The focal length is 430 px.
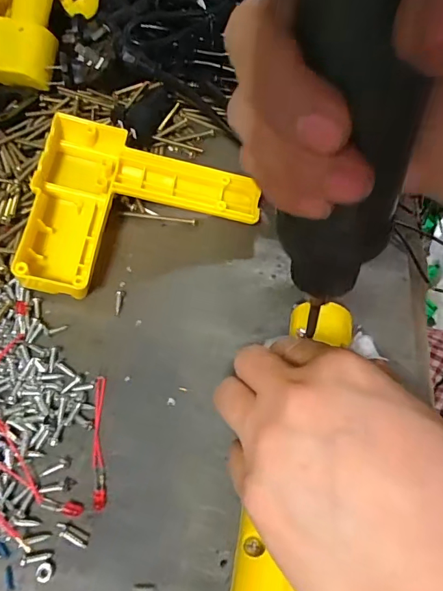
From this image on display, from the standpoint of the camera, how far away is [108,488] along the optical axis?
0.694 feet

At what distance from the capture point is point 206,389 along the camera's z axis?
0.780ft

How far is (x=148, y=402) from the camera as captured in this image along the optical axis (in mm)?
231

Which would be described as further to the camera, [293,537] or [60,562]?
[60,562]

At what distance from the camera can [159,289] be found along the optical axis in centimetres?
26.9

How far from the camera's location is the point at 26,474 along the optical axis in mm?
208

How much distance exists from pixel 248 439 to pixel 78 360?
122 mm

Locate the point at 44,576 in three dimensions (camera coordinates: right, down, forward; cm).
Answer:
(-7.8, 12.2, 18.9)

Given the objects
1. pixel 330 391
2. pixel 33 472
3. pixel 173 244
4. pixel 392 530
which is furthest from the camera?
pixel 173 244

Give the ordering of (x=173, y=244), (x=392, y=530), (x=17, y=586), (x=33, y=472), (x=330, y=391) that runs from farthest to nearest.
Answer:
(x=173, y=244) > (x=33, y=472) > (x=17, y=586) > (x=330, y=391) > (x=392, y=530)

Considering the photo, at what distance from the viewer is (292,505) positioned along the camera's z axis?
14.3cm

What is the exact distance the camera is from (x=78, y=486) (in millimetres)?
210

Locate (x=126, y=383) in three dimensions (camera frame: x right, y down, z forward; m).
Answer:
(-0.053, 0.048, 0.235)

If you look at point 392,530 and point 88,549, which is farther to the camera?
point 88,549

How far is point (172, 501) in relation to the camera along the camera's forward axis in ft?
0.699

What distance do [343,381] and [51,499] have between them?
0.150m

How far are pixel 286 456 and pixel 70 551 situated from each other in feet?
0.393

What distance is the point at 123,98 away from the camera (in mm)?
334

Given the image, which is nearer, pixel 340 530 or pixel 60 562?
pixel 340 530

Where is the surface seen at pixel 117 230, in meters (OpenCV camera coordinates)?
(-0.073, -0.045, 0.291)

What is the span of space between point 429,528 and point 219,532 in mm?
108

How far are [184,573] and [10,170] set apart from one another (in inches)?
10.66

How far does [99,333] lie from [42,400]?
0.048 meters
